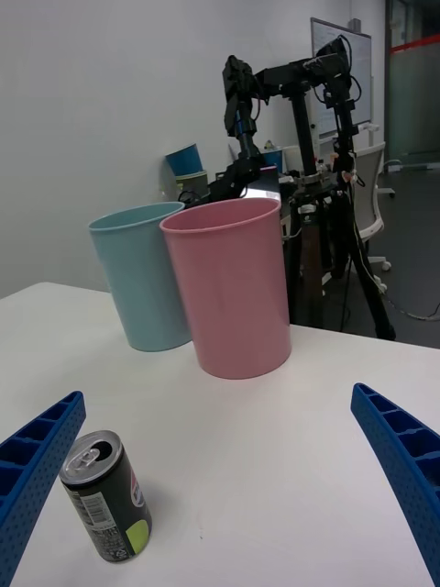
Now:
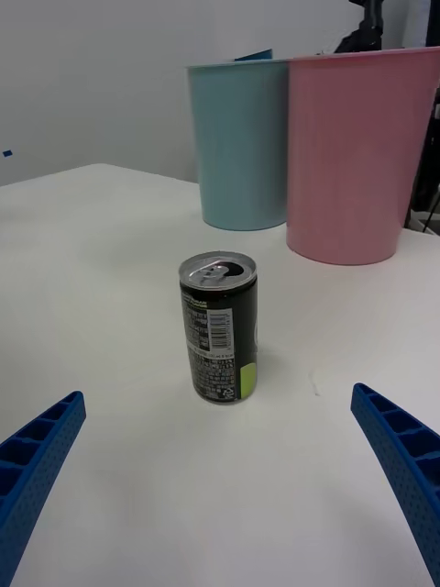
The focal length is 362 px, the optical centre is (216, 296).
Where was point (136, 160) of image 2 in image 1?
[81, 258]
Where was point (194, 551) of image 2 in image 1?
out of view
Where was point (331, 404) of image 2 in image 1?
[211, 544]
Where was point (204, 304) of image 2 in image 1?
[77, 494]
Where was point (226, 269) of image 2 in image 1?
[98, 452]
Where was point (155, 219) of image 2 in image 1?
[83, 347]
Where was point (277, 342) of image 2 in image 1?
[174, 480]
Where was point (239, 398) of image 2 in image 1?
[133, 554]
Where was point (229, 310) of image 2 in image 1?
[99, 493]
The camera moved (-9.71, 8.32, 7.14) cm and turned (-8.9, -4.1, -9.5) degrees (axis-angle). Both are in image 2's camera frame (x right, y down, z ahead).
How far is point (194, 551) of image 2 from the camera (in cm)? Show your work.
Match in image 1: out of view, so can't triangulate
Estimated depth: about 18.9 cm
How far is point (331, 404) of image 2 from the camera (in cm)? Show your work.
Match in image 1: (211, 544)
Lens distortion: too large to triangulate
Estimated depth: about 26.6 cm
